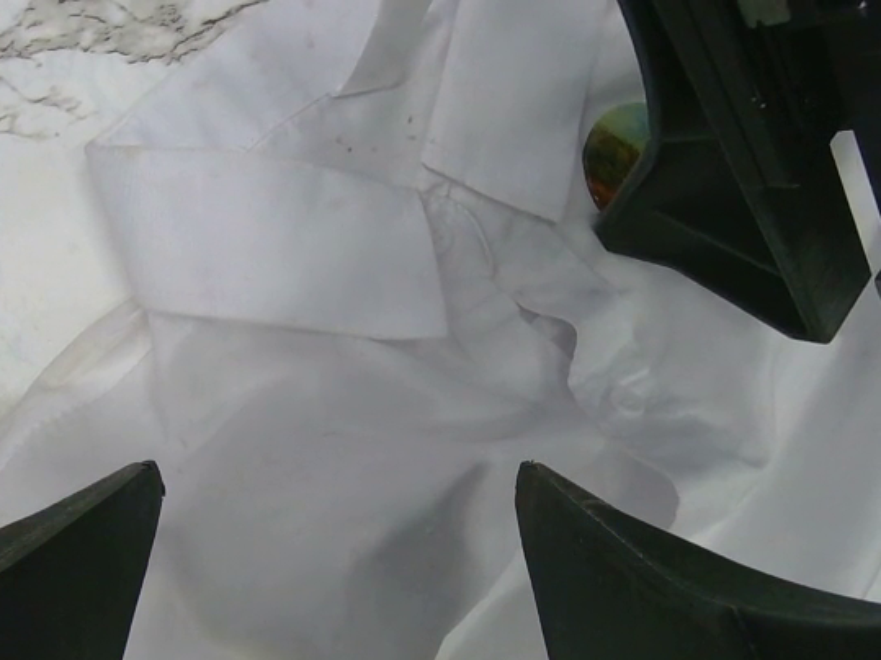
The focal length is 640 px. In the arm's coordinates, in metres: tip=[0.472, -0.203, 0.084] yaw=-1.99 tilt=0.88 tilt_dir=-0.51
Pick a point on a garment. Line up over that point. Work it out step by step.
Garment: pixel (381, 314)
Where the gripper would land: (325, 460)
Offset right in the picture: about 0.017 m
Offset up in the picture: about 0.045 m
Picture right, in the arm's axes = (cos(yaw), sin(yaw)) = (cos(-1.99), sin(-1.99)) = (-0.407, -0.913)
Picture up, in the arm's axes = (-sin(yaw), cos(yaw)) = (0.913, -0.407)
Move = offset right * picture right + offset up * picture up = 0.017 * (-0.407, -0.913) + 0.045 * (0.913, -0.407) = (0.034, -0.034) m
Target = tip + move = (0.472, -0.203) + (0.034, -0.034) = (0.506, -0.237) m
Distance to move = sqrt(0.034^2 + (-0.034)^2) = 0.048 m
Lined up before the move (within 0.02 m)? 0.048 >= 0.02, so no
